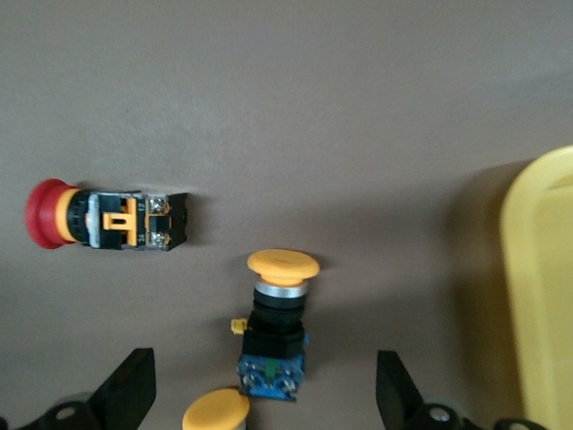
Along the viewing direction, how far away is the yellow tray at pixel [566, 280] (metres)?
Answer:
0.210
the depth at the yellow-capped button at pixel [278, 319] (metres)?
Answer:
0.195
I'd like the distance from the camera to pixel [147, 400]. Report lengths in metres.
Answer:
0.142
How far does pixel [78, 17] lie from the point of view of this shot (metres)?
Answer:
0.219
How far back from the lens is pixel [161, 425] (metres)?
Answer:
0.236
I want to know how far pixel [37, 256] is from the camera. Report lengths in metres.
Answer:
0.231
I'm wondering how far pixel [327, 148] is from pixel [484, 404]. Report lengths in metres.
Answer:
0.179
Estimate how far from the lens pixel [484, 404] is. Report lengths in metres.
Answer:
0.220
